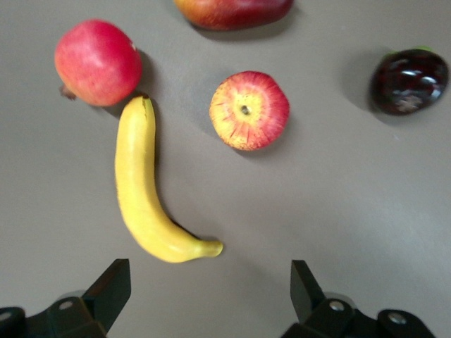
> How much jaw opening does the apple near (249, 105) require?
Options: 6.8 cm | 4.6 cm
6.8 cm
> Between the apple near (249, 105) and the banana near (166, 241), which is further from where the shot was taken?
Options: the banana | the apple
the banana
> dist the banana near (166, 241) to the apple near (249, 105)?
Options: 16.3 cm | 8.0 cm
16.3 cm
